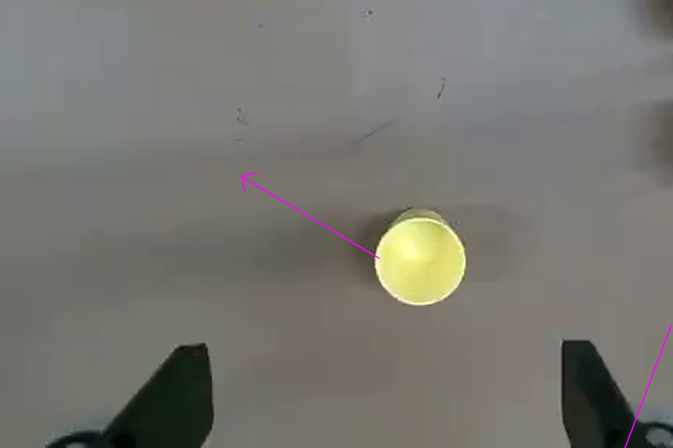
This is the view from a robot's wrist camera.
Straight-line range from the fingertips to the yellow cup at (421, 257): thirty-eight centimetres.
